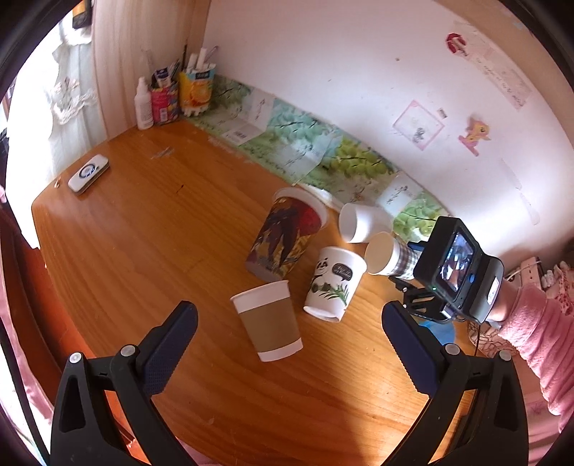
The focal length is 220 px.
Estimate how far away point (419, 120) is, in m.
0.291
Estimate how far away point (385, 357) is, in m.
0.287
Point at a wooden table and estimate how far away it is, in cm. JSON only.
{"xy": [143, 233], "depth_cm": 28.5}
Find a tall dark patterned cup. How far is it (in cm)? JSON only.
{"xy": [285, 234], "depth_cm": 27.1}
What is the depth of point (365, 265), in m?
0.289
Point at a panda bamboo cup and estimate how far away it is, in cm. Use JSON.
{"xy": [335, 283], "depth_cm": 26.5}
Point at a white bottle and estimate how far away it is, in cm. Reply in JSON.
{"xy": [143, 104], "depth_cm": 34.4}
